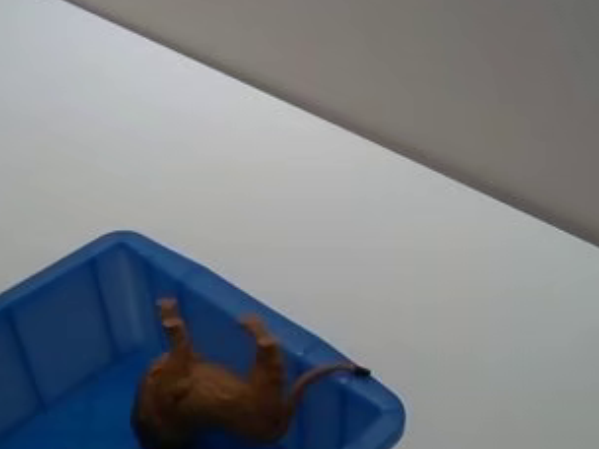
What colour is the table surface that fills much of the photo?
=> The table surface is white.
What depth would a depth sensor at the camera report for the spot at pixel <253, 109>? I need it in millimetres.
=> 599
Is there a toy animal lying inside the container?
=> Yes, a toy animal is lying inside the container.
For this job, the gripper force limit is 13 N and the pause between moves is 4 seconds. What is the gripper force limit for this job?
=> The gripper force limit is 13 N.
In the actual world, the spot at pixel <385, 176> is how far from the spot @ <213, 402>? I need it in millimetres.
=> 248
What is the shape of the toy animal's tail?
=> Long, thin and curved
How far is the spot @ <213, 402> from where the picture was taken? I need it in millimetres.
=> 318
